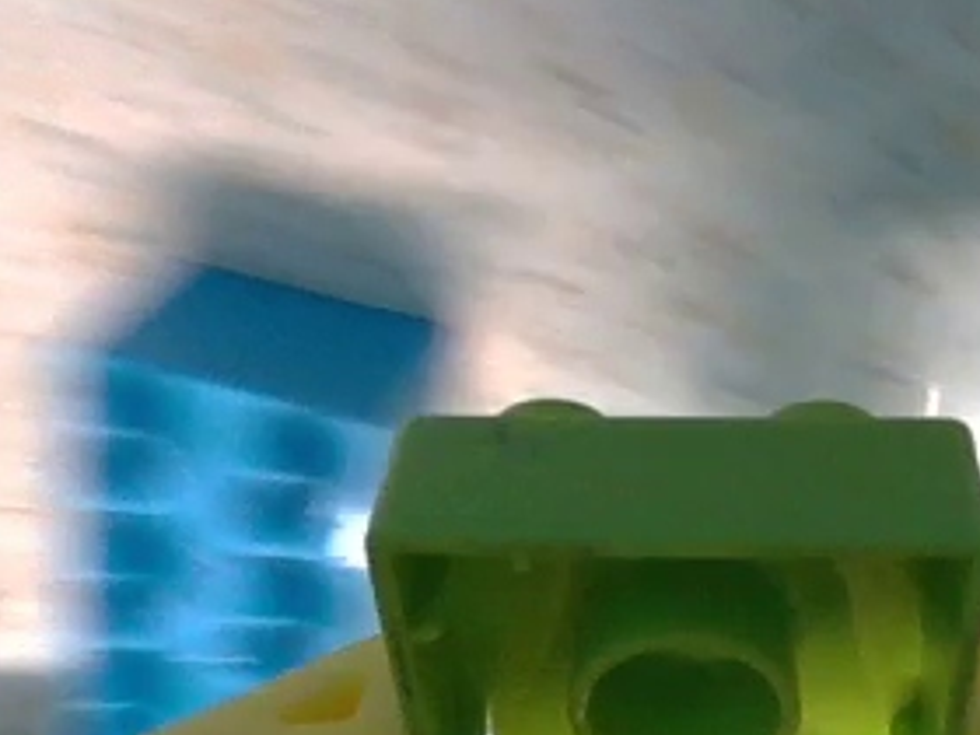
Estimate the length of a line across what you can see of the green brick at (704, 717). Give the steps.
True size ≈ 2.9 cm
Edge pixels: (407, 717), (960, 717)
Size in pixels = 960 − 407 = 553 px
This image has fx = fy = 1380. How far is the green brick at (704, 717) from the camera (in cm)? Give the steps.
Distance = focal length × true size ÷ size in pixels = 1380 × 2.9 ÷ 553 = 7.2 cm
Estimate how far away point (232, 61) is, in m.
0.13
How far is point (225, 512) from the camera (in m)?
0.12
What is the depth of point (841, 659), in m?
0.07
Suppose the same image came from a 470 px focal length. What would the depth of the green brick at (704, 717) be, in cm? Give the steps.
Distance = focal length × true size ÷ size in pixels = 470 × 2.9 ÷ 553 = 2.5 cm
